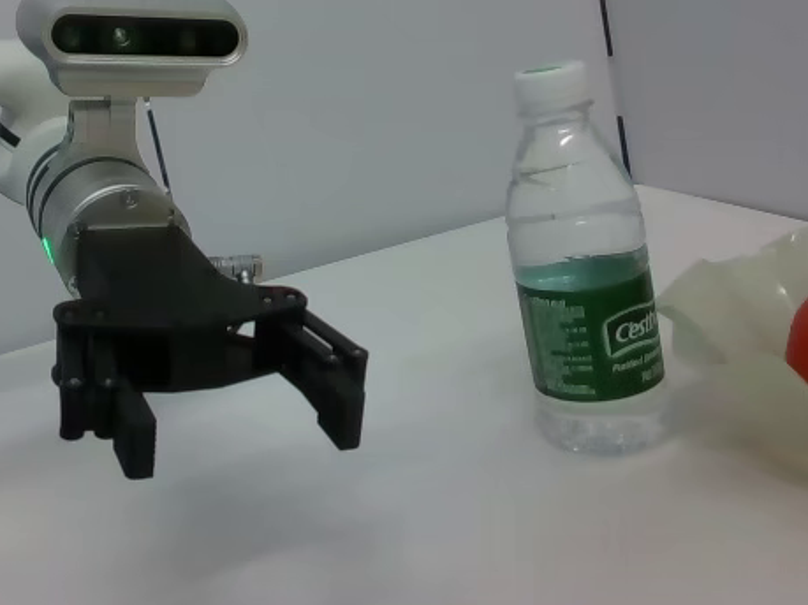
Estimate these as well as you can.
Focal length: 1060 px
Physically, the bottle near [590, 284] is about 6.9 inches in length.
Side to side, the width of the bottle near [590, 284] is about 2.3 inches.
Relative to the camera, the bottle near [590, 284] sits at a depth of 18.4 inches.
